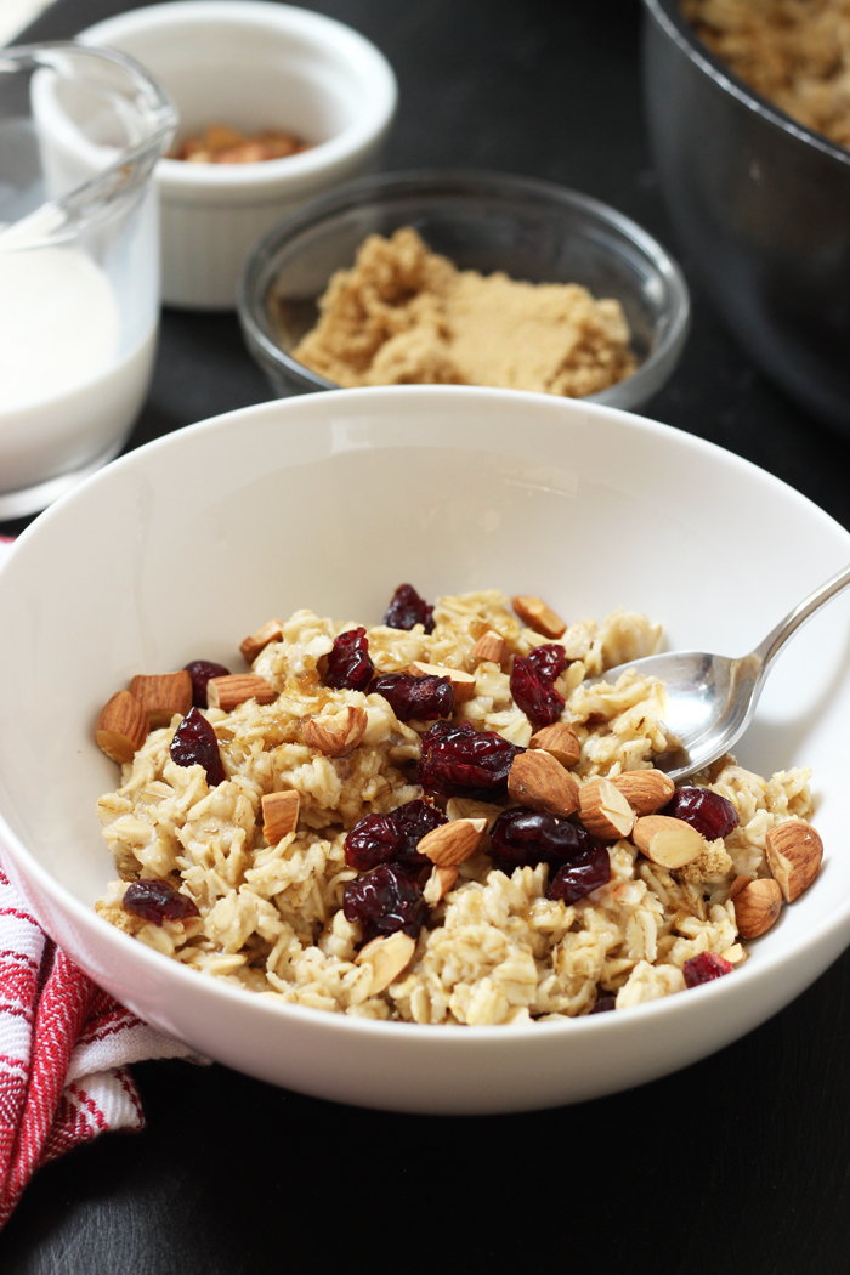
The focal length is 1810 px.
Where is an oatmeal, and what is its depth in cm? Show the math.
Position in the image: (437, 820)
Edges: (106, 794), (820, 850)
Size in pixels = sqrt((820 - 106)^2 + (850 - 794)^2) = 716 px
True size: about 12.7 cm
Depth = focal length * true size / size in pixels = 1810 * 12.7 / 716 = 32.1 cm
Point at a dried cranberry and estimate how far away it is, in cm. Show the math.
Position in the image: (538, 839)
Edges: (489, 834), (607, 851)
Size in pixels = sqrt((607 - 489)^2 + (851 - 834)^2) = 119 px
True size: about 2.1 cm
Depth = focal length * true size / size in pixels = 1810 * 2.1 / 119 = 31.9 cm
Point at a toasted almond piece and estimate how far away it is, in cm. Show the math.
Position in the image: (794, 856)
Edges: (793, 819), (793, 901)
Size in pixels = 901 - 819 = 82 px
True size: about 1.4 cm
Depth = focal length * true size / size in pixels = 1810 * 1.4 / 82 = 30.9 cm
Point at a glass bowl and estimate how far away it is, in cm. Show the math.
Position in the image: (475, 245)
Edges: (250, 256), (678, 268)
Size in pixels = sqrt((678 - 250)^2 + (268 - 256)^2) = 428 px
True size: about 11.1 cm
Depth = focal length * true size / size in pixels = 1810 * 11.1 / 428 = 46.9 cm
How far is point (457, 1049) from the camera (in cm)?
26.9
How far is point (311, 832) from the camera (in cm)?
32.7
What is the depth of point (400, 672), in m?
0.342
